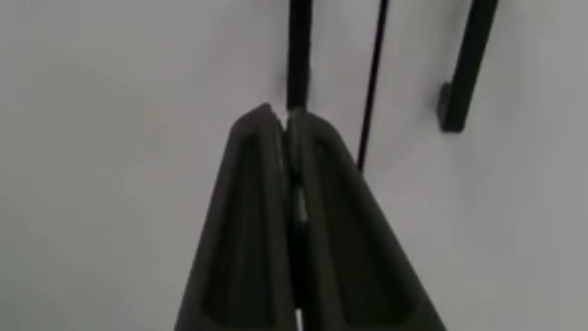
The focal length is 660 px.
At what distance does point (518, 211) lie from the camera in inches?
16.16

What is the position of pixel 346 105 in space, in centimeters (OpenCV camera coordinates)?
(2.7, -3.3, 36.5)

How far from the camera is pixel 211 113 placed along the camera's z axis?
37.8 cm

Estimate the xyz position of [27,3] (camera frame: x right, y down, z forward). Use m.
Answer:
(-0.145, -0.087, 0.338)

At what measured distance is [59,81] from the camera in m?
0.370

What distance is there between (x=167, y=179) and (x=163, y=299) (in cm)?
12.7

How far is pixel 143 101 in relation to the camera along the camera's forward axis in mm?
376

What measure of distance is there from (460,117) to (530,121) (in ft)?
0.168

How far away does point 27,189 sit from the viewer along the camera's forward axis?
432 mm

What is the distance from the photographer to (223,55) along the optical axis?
0.353m

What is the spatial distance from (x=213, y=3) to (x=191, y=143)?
96 millimetres

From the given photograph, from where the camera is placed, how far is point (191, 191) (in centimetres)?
42.1

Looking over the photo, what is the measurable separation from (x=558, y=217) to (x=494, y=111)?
0.093 meters

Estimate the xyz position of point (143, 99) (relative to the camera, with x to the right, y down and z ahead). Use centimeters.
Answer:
(-9.0, -3.8, 37.5)

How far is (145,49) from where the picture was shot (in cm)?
35.3

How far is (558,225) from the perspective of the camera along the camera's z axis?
0.416 meters
